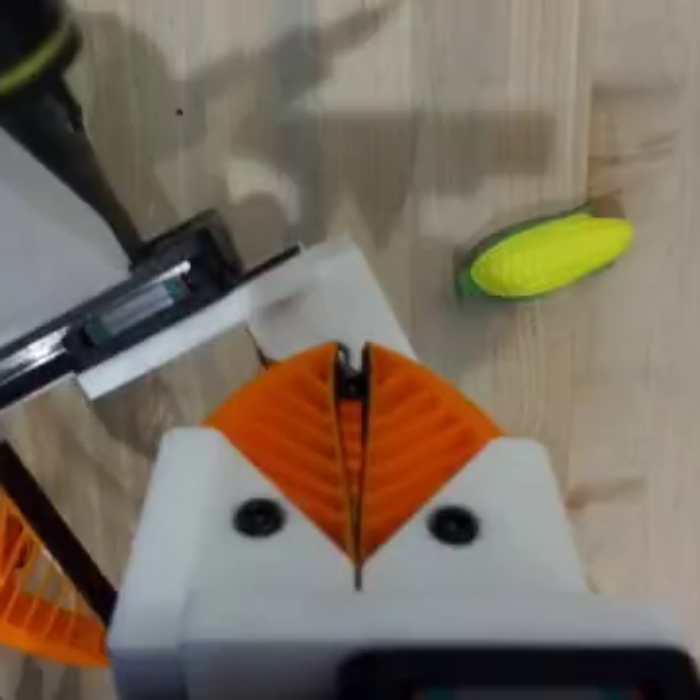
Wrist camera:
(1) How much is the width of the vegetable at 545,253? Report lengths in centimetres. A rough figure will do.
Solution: 4 centimetres
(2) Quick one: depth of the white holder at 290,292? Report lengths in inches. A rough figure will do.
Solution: 8 inches
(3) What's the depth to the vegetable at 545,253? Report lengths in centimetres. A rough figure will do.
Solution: 35 centimetres
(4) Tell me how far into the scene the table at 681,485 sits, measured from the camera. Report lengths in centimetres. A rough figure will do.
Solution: 42 centimetres
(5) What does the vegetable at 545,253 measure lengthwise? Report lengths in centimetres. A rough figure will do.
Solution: 9 centimetres
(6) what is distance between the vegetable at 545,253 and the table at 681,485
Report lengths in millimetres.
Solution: 174 millimetres
